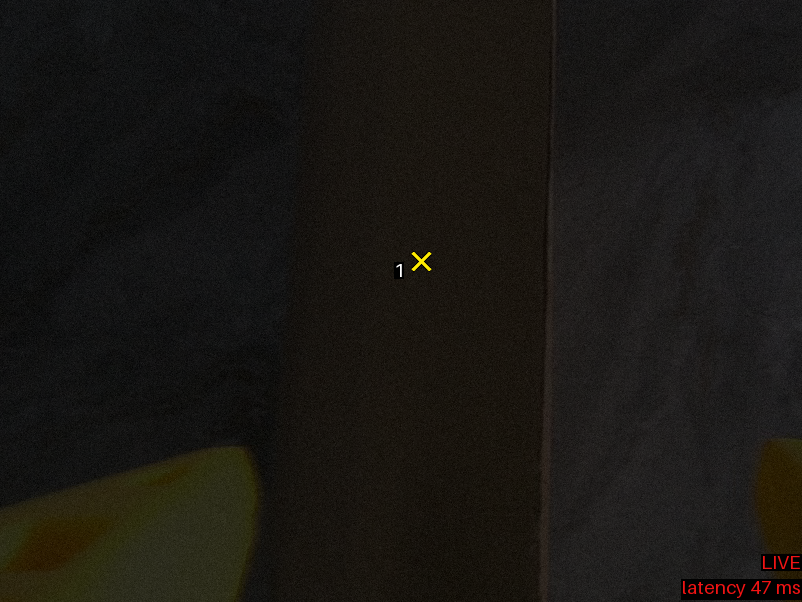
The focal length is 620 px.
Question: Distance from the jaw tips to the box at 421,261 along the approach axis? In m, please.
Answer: 0.056 metres.

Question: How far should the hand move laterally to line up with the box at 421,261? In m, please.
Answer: Left 0.018 metres.

